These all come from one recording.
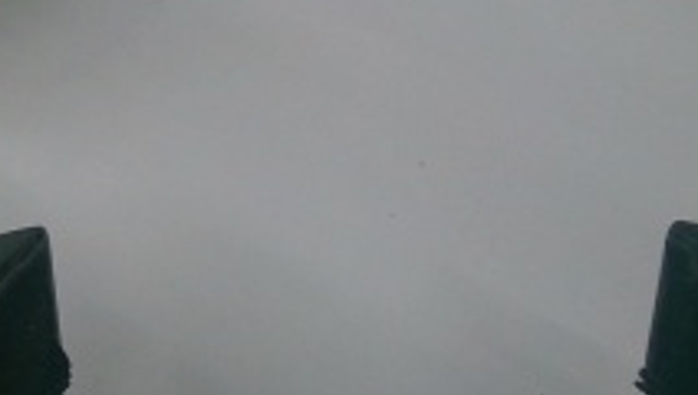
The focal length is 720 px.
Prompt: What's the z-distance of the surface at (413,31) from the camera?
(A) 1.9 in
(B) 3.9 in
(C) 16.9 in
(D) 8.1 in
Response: (D)

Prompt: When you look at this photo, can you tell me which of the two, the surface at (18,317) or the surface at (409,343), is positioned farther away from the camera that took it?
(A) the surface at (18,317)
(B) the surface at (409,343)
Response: (B)

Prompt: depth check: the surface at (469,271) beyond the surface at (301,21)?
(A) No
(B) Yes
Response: (A)

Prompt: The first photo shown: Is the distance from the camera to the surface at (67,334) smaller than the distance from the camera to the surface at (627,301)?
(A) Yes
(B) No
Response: (A)

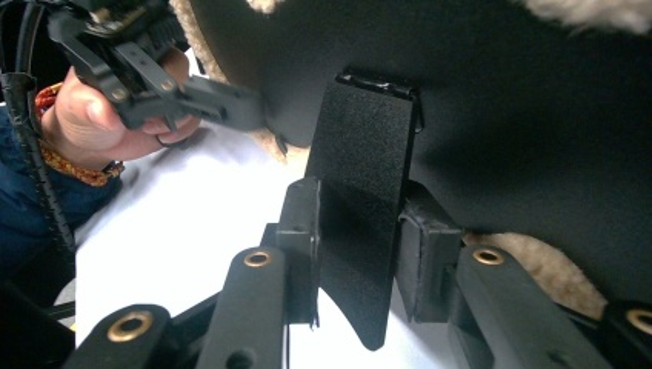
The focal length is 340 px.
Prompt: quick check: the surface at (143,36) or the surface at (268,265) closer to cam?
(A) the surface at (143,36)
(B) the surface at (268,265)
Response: (B)

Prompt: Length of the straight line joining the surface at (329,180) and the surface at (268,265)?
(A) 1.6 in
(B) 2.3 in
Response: (A)

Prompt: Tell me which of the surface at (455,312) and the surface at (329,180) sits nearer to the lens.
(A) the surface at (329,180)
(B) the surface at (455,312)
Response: (B)

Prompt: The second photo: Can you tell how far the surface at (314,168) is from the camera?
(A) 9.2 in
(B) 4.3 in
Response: (B)

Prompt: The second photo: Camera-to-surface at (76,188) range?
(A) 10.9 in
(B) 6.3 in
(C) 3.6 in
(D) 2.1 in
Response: (A)

